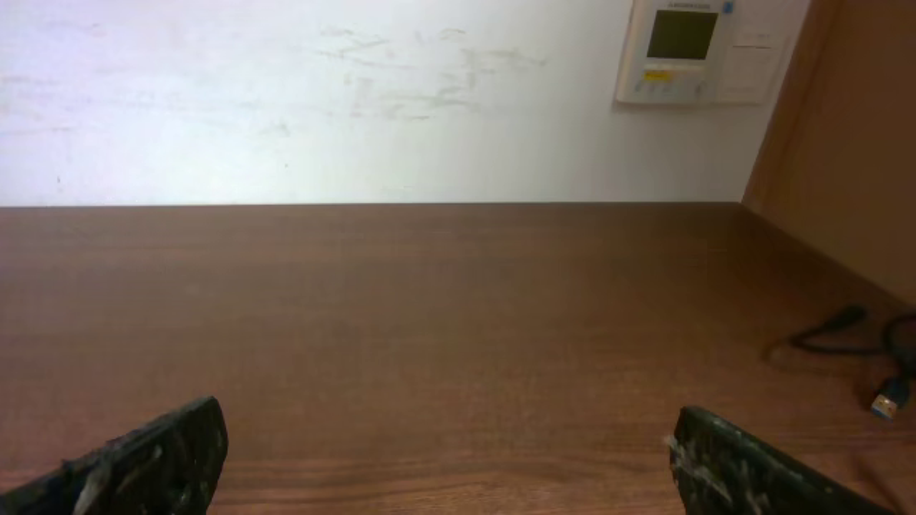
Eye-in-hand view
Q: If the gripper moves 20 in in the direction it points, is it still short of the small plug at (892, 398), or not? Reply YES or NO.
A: NO
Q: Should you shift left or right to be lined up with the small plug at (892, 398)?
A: right
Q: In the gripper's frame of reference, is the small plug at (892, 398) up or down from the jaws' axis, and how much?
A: 6.5 in down
